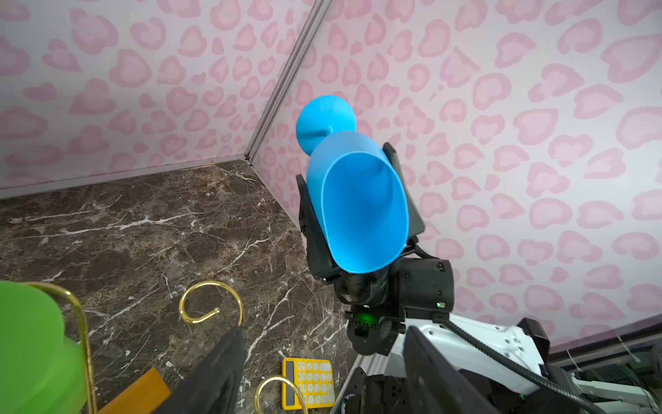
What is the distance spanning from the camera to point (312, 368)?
21.41 inches

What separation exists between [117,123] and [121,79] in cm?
9.7

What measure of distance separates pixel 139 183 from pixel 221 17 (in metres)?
0.415

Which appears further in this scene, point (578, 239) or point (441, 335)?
point (578, 239)

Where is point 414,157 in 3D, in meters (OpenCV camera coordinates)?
(0.250, -0.126, 0.633)

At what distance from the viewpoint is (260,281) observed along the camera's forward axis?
61.4 cm

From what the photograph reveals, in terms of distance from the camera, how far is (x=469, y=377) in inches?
12.09

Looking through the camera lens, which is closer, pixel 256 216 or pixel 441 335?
pixel 441 335

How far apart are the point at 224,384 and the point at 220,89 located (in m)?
0.694

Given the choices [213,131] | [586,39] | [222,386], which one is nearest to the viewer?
[222,386]

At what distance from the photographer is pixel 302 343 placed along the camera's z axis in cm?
57.8

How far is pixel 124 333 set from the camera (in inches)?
15.98

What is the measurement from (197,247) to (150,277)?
113 millimetres

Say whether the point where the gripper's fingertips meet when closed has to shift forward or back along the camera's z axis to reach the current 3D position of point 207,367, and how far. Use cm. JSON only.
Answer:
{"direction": "back", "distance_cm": 2.6}

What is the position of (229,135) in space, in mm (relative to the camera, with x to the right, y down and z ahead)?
(-315, -224, 775)

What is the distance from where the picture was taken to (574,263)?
51.6 centimetres

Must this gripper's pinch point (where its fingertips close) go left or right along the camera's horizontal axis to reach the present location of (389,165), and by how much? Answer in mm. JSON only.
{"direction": "right", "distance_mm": 42}

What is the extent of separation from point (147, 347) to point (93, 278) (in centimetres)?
15.5

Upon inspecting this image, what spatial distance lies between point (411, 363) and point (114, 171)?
746 millimetres

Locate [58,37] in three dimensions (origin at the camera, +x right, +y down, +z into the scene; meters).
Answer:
(-0.407, -0.243, 0.354)

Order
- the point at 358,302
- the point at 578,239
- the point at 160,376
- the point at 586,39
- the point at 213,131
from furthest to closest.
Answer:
the point at 213,131
the point at 578,239
the point at 586,39
the point at 160,376
the point at 358,302

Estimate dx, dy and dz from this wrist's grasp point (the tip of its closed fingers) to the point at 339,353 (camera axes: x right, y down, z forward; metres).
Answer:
(0.044, 0.318, 0.527)

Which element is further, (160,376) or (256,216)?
(256,216)

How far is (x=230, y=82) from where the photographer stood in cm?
62.7

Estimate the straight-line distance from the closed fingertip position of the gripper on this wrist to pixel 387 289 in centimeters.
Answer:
20.1

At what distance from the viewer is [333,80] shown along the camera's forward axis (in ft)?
2.262

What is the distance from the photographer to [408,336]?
93 mm
